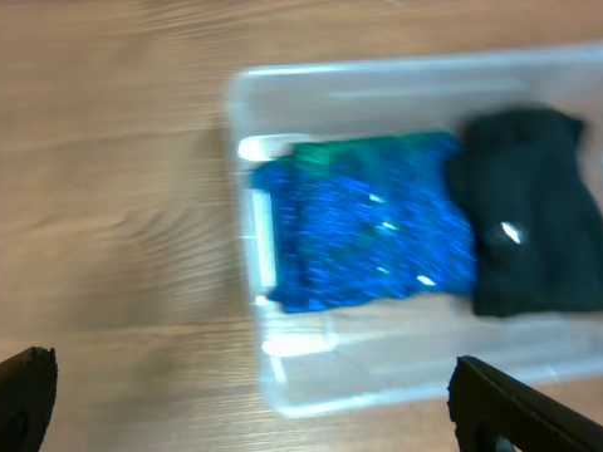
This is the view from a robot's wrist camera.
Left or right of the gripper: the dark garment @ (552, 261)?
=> right
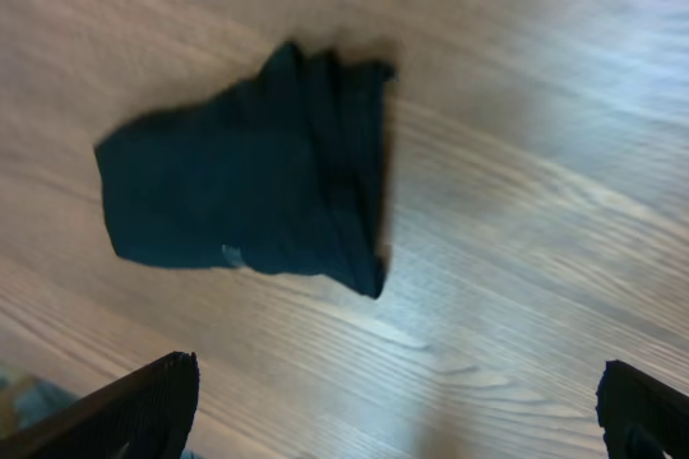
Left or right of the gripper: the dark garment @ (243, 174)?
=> left
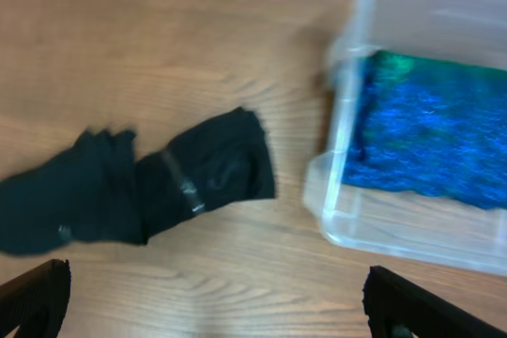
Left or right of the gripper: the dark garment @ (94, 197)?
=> left
